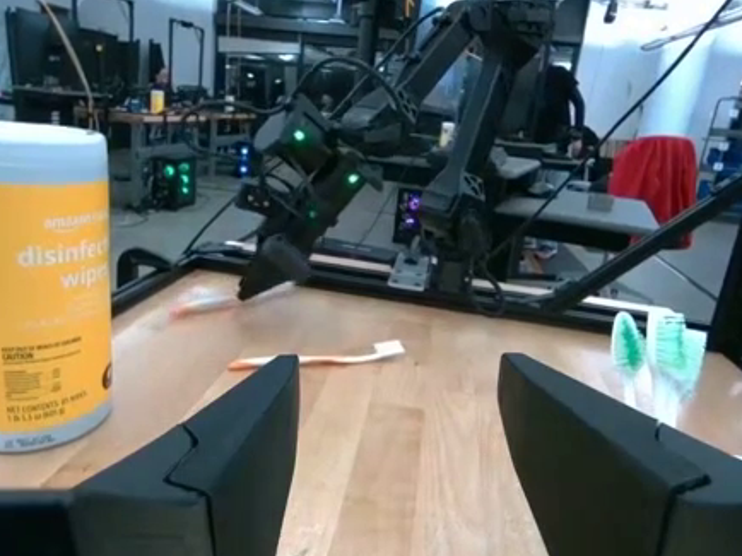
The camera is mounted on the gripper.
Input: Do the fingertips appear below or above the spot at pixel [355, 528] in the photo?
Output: Above
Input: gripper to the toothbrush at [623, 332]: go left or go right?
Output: Right
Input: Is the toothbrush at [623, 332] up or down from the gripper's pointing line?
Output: Down
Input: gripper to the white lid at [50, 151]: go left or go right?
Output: Left
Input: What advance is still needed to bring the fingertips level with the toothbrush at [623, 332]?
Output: 159mm
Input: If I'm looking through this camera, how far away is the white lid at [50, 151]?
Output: 330mm
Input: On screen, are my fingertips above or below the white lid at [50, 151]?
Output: Below
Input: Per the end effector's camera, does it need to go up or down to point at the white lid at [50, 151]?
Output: Up
